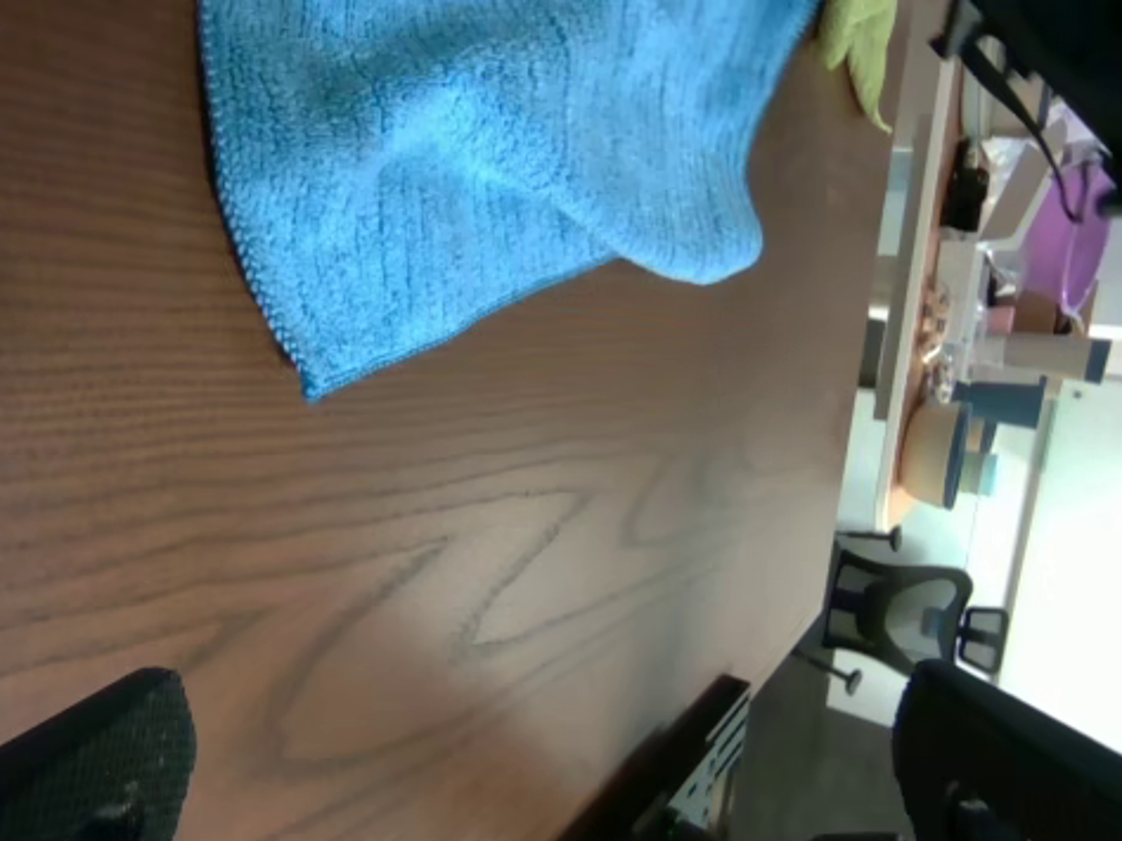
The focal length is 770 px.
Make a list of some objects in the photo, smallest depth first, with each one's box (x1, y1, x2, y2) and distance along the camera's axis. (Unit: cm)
1. blue cloth: [199, 0, 817, 398]; 22.4 cm
2. black office chair: [821, 543, 973, 675]; 337.1 cm
3. black office chair: [959, 606, 1011, 675]; 340.1 cm

